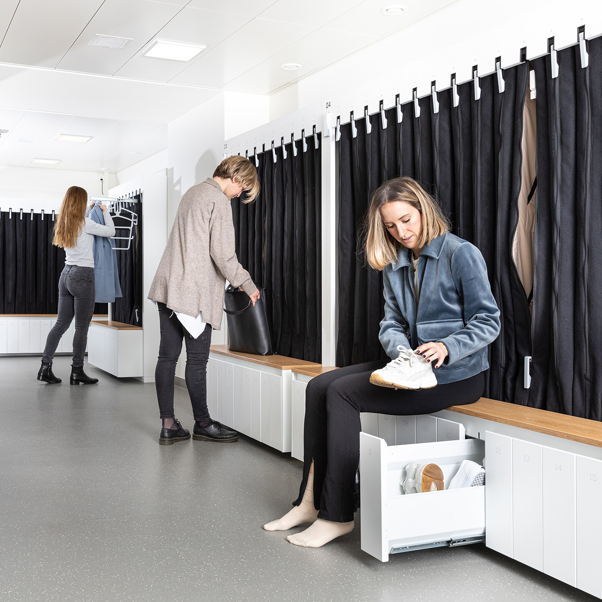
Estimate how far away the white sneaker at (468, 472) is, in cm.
212.5
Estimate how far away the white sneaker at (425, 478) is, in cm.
211.7
